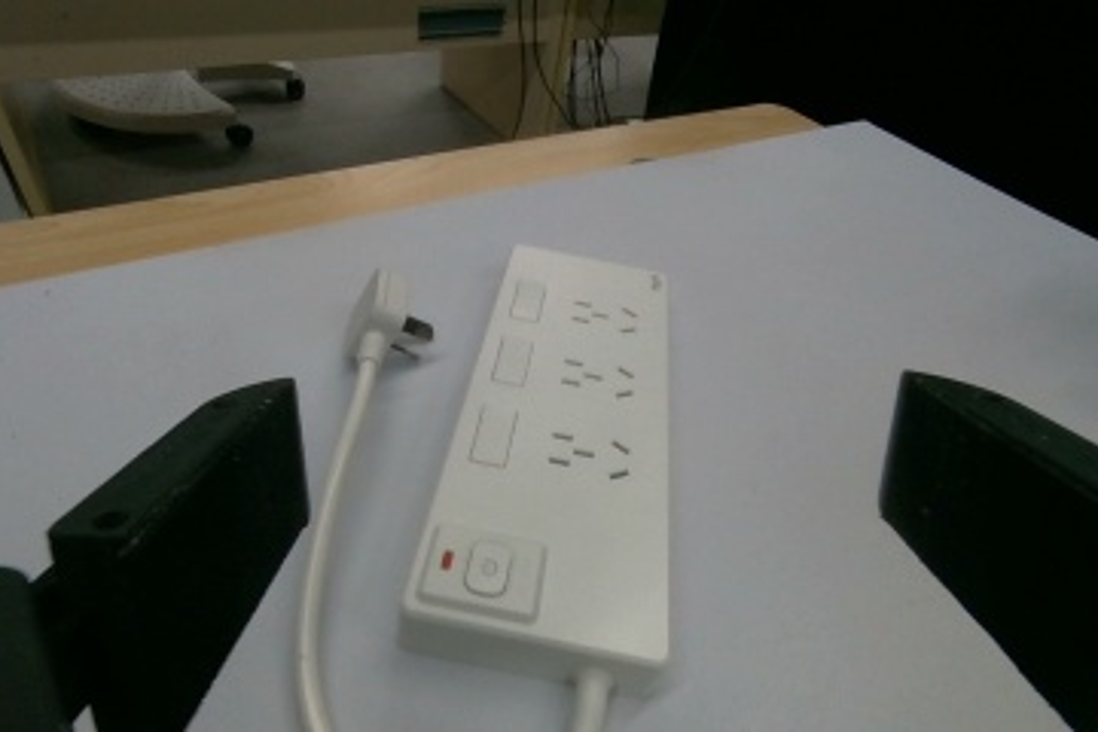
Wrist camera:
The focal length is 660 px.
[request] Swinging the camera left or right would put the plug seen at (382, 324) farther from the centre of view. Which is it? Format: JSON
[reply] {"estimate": "right"}
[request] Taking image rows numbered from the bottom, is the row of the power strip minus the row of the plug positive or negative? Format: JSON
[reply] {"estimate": "negative"}
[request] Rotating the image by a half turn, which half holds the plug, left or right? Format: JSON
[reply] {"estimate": "right"}
